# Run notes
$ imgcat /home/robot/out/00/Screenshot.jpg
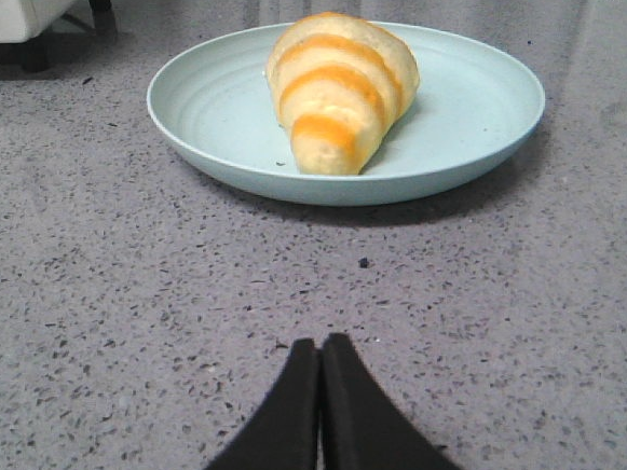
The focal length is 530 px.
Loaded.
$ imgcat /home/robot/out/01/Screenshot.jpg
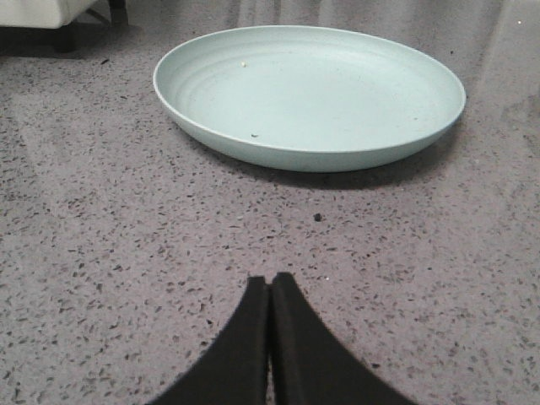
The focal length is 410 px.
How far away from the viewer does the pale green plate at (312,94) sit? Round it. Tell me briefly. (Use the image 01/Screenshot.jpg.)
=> 31 cm.
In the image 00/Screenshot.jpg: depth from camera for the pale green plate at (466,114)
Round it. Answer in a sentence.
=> It's about 30 cm away.
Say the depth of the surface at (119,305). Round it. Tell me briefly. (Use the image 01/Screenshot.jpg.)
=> 16 cm or so.
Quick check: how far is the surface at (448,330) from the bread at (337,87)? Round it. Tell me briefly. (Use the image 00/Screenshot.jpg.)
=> Around 13 cm.
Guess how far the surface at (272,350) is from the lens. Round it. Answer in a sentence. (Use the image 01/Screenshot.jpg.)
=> I'd estimate 9 cm.
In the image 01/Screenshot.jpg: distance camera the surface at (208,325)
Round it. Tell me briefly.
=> Roughly 16 cm.
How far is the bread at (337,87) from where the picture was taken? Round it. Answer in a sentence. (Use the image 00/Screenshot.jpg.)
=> The camera is 25 cm from the bread at (337,87).
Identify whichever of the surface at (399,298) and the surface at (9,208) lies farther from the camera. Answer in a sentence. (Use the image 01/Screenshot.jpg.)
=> It's the surface at (9,208).
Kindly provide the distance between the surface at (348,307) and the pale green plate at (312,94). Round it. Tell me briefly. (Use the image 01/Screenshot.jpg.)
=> Somewhere around 19 cm.
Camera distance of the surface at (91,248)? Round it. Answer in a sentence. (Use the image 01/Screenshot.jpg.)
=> It's 18 cm away.
